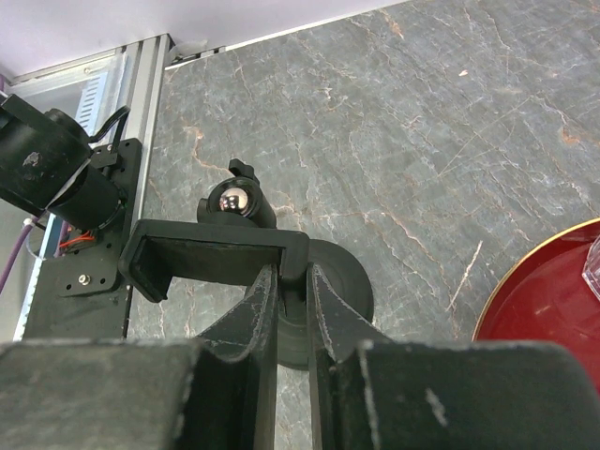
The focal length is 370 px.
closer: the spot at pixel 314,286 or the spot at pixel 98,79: spot at pixel 314,286
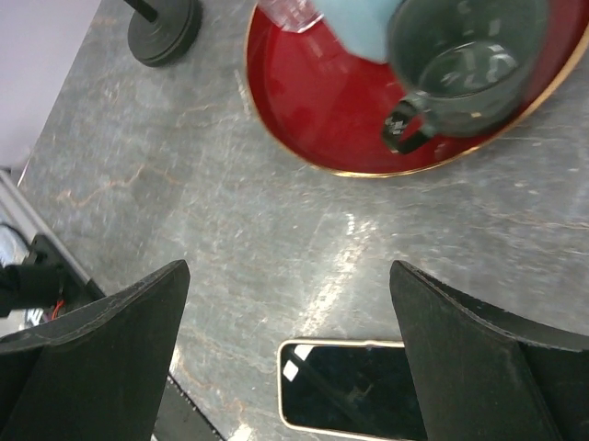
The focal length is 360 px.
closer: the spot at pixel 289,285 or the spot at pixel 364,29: spot at pixel 364,29
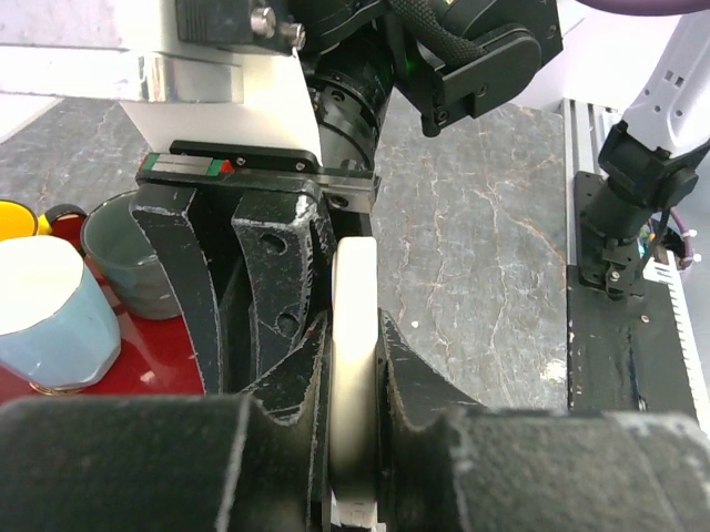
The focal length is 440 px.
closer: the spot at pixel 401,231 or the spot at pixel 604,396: spot at pixel 604,396
